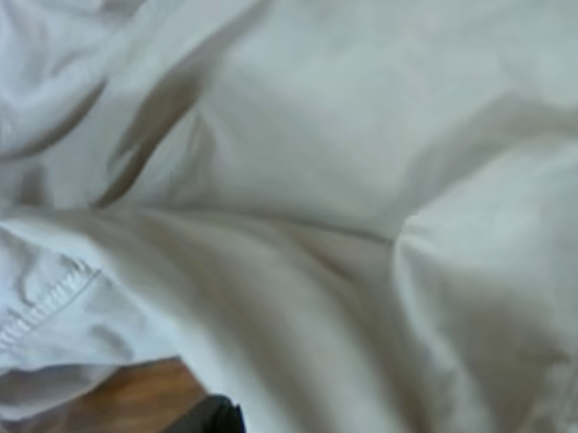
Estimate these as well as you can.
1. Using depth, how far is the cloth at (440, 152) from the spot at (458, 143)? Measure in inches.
0.3
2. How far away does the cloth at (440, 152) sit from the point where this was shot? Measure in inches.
10.1
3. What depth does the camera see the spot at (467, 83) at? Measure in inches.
9.6
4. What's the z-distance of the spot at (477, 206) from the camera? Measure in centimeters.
23.9
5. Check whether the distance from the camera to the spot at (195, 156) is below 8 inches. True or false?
false
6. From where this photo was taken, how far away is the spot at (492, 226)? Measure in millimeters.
237
